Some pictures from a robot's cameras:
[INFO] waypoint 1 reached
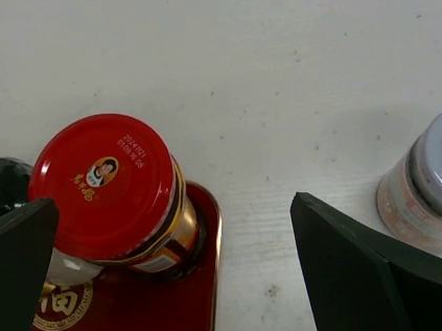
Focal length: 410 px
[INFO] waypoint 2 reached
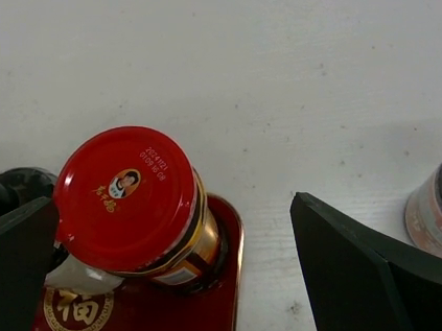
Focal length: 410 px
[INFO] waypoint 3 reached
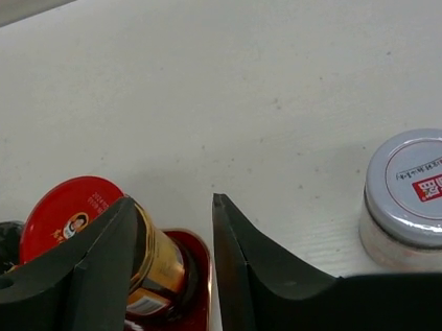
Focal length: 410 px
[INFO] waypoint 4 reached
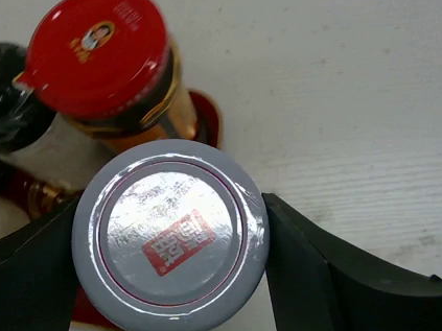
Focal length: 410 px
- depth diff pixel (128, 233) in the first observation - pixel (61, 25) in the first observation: -21.7 cm
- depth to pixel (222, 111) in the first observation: 33.3 cm
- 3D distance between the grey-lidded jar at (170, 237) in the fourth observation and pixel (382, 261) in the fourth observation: 5.9 cm
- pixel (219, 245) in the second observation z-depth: 25.9 cm
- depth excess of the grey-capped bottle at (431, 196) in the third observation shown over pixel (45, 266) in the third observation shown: 13.3 cm
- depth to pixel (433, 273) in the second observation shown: 7.9 cm
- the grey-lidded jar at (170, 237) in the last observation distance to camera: 12.2 cm
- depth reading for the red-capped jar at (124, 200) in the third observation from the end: 17.3 cm
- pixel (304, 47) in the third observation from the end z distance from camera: 35.4 cm
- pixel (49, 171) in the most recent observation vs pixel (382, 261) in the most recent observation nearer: pixel (382, 261) in the most recent observation
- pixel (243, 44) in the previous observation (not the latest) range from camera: 41.5 cm
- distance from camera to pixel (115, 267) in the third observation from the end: 16.6 cm
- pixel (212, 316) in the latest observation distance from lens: 11.8 cm
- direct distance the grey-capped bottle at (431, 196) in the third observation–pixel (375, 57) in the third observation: 19.4 cm
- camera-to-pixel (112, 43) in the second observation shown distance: 38.8 cm
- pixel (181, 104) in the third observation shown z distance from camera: 40.1 cm
